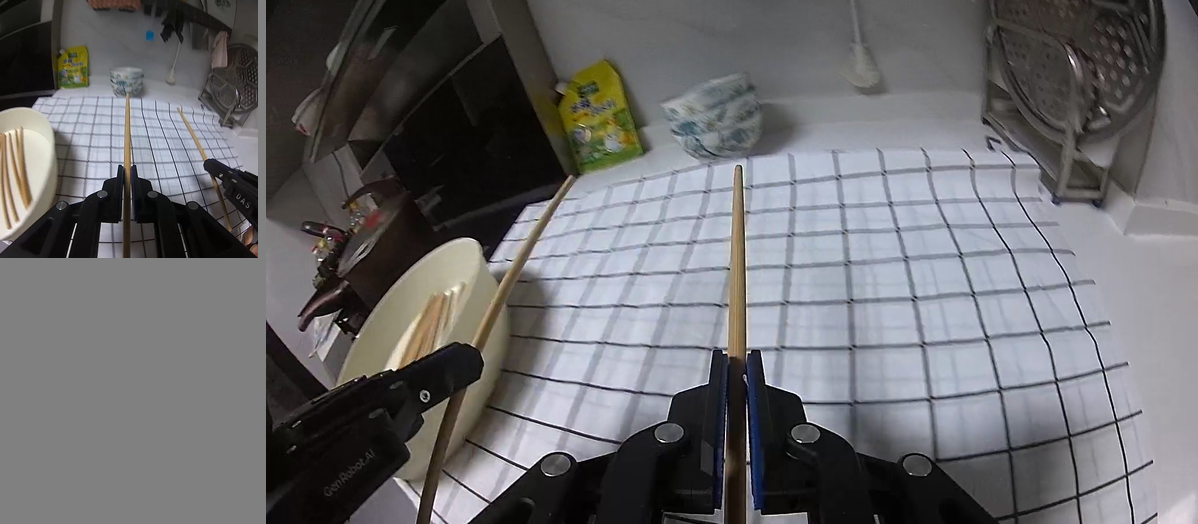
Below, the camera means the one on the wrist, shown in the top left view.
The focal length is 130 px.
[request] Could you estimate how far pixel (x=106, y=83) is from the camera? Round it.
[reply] Roughly 0.52 metres.
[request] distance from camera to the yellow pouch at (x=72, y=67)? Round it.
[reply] The yellow pouch at (x=72, y=67) sits about 0.44 metres away.
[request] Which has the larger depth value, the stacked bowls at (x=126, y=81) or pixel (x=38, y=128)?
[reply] The stacked bowls at (x=126, y=81), by depth.
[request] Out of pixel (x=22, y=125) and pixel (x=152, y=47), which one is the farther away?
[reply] Probably pixel (x=152, y=47).
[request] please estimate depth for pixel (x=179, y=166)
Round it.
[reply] The depth is 0.27 metres.
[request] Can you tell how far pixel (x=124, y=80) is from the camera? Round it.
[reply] The depth is 0.39 metres.
